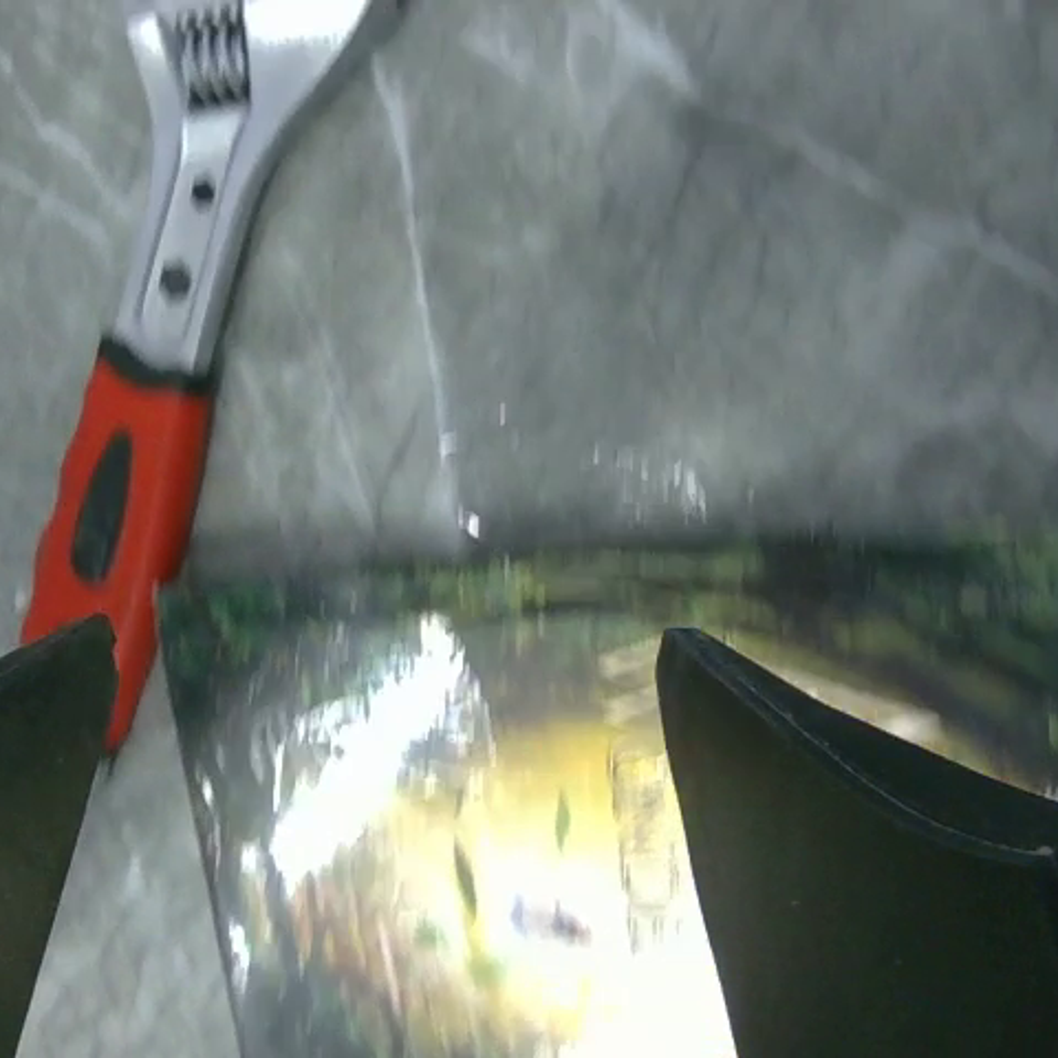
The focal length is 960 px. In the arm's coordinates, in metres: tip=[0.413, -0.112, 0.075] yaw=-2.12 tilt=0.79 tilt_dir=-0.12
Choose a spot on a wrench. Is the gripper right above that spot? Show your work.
Wrench: at (241, 65)
Going straight down, the gripper lands at: (499, 570)
Gap right in the image ≈ -0.058 m
Gap up in the image ≈ 0.106 m
Image right, in the arm's axes = (cos(yaw), sin(yaw)) = (cos(-2.12), sin(-2.12)) = (-0.522, -0.853)
Image up, in the arm's axes = (-sin(yaw), cos(yaw)) = (0.853, -0.522)
Move = gap right × image right + gap up × image up = -0.058 × (-0.522, -0.853) + 0.106 × (0.853, -0.522) = (0.121, -0.006) m
Target = tip + move = (0.413, -0.112) + (0.121, -0.006) = (0.534, -0.118) m
Length of the move = √(0.121² + (-0.006)²) = 0.121 m
Lined up (within 0.02 m)? 0.121 ≥ 0.02, so no
